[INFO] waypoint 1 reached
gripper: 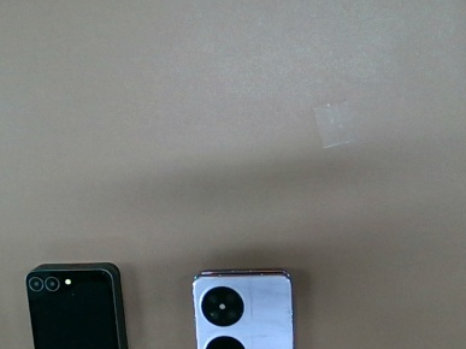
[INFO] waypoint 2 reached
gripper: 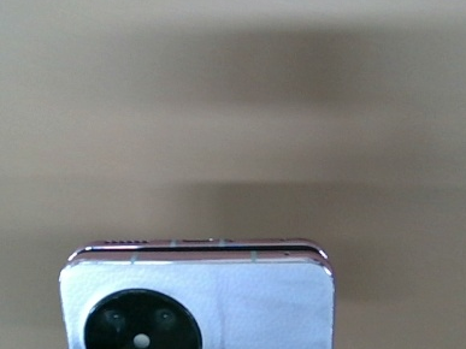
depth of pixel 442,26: 183 mm
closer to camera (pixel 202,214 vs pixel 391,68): pixel 391,68
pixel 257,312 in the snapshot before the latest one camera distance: 345 mm
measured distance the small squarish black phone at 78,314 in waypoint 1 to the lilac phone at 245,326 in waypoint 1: 131 mm
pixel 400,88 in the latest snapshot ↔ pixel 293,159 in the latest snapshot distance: 54 mm
